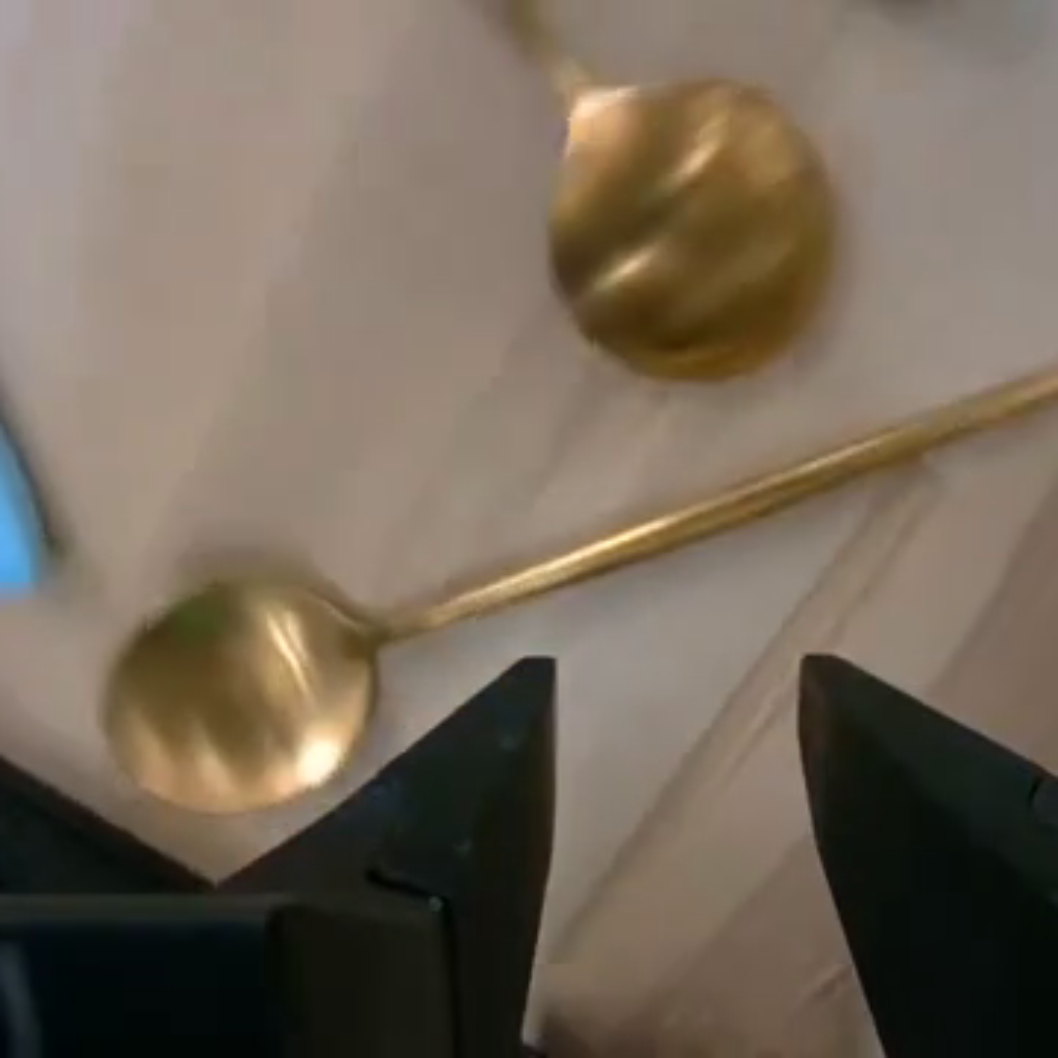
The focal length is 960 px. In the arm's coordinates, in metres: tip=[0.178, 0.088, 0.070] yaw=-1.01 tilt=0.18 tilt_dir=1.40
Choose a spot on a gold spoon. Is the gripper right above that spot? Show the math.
Gold spoon: pixel (695, 204)
Going straight down, the gripper lands at: (708, 549)
Error right in the image ≈ -0.004 m
Error up in the image ≈ 0.061 m
Image right, in the arm's axes = (cos(yaw), sin(yaw)) = (cos(-1.01), sin(-1.01)) = (0.532, -0.847)
Image up, in the arm's axes = (-sin(yaw), cos(yaw)) = (0.847, 0.532)
Move = error right × image right + error up × image up = -0.004 × (0.532, -0.847) + 0.061 × (0.847, 0.532) = (0.050, 0.036) m
Target = tip + move = (0.178, 0.088) + (0.050, 0.036) = (0.228, 0.124) m
Distance to move = √(0.050² + 0.036²) = 0.062 m
Lined up (within 0.02 m)? 0.062 ≥ 0.02, so no
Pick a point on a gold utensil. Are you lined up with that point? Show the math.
Gold utensil: pixel (245, 674)
Going straight down, the gripper lands at: (708, 549)
Error right in the image ≈ -0.092 m
Error up in the image ≈ -0.027 m
Image right, in the arm's axes = (cos(yaw), sin(yaw)) = (cos(-1.01), sin(-1.01)) = (0.532, -0.847)
Image up, in the arm's axes = (-sin(yaw), cos(yaw)) = (0.847, 0.532)
Move = error right × image right + error up × image up = -0.092 × (0.532, -0.847) + (-0.027) × (0.847, 0.532) = (-0.072, 0.064) m
Target = tip + move = (0.178, 0.088) + (-0.072, 0.064) = (0.106, 0.152) m
Distance to move = √((-0.072)² + 0.064²) = 0.096 m
Lined up (within 0.02 m)? 0.096 ≥ 0.02, so no
